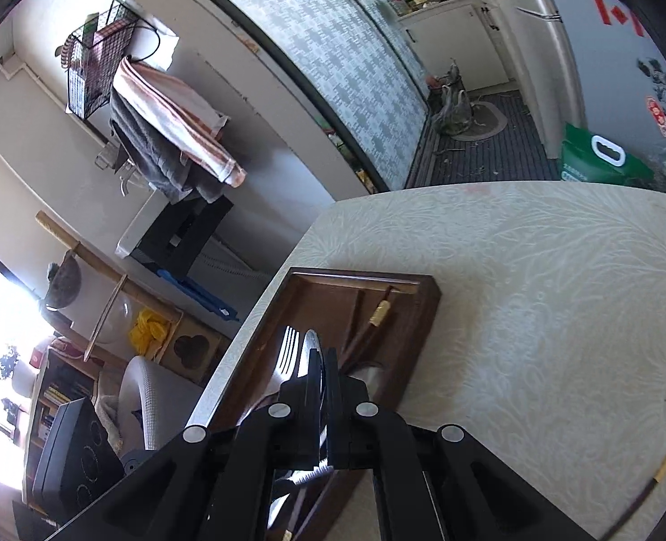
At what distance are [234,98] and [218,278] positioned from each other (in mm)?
805

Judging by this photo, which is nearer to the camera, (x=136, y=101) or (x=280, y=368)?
(x=280, y=368)

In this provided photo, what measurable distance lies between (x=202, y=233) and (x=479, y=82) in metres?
1.901

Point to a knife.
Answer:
[313,347]

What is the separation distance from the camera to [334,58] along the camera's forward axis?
775 mm

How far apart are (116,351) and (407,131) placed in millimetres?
1774

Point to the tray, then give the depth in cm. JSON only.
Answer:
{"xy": [417, 322], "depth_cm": 19.1}

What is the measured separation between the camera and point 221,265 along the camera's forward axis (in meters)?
1.133

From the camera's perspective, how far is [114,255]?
87.9cm

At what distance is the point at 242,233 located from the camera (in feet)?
3.445

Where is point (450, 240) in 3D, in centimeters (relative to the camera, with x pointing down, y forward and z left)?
(-2.9, 24.6, -11.3)

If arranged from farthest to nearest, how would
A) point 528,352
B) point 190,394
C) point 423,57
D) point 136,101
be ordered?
point 423,57 → point 190,394 → point 136,101 → point 528,352

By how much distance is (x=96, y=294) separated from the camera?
3.212 ft

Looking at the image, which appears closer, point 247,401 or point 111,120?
point 247,401

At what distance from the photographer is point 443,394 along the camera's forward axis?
0.555 feet

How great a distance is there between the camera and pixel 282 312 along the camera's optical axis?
1.004ft

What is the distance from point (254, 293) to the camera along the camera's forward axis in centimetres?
129.0

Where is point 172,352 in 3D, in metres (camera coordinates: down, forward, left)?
(0.350, 1.011, 0.697)

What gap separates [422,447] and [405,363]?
0.398ft
